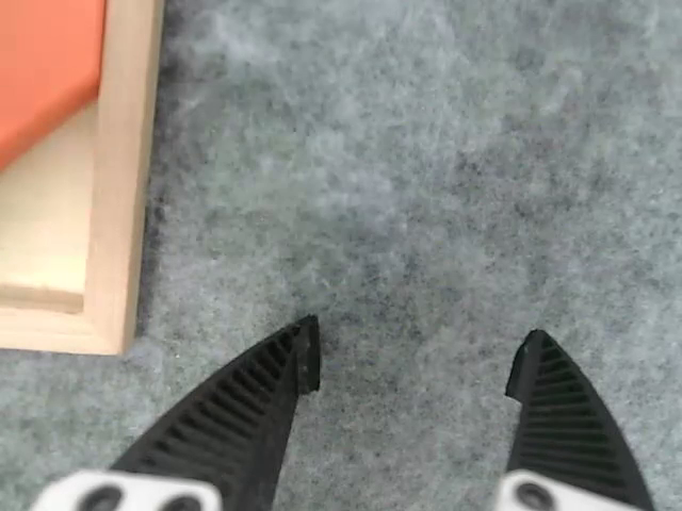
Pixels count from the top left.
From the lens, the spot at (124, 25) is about 4.0 inches away.
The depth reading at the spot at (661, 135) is 5.2 inches.
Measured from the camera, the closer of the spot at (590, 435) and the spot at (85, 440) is the spot at (590, 435).
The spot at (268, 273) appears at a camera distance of 4.7 inches.
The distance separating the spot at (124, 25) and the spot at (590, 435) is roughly 4.8 inches.
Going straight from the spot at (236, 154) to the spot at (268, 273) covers 1.2 inches.
